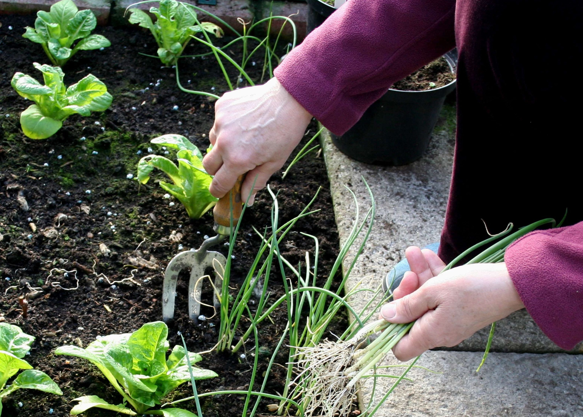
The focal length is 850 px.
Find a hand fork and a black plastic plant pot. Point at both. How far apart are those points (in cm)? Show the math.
Hand fork: at (202, 258), depth: about 100.6 cm
Black plastic plant pot: at (397, 125), depth: about 119.9 cm
Gap in the image plane: about 31.0 cm
Depth gap = 119.9 - 100.6 = 19.3 cm
Straight-line distance = sqrt(gap in the image plane^2 + depth gap^2) = sqrt(31.0^2 + 19.3^2) = 36.5 cm
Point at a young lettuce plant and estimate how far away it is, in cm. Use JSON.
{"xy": [57, 100], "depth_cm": 113.8}
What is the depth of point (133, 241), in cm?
107.6
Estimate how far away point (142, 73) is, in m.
1.302
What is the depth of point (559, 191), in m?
0.924
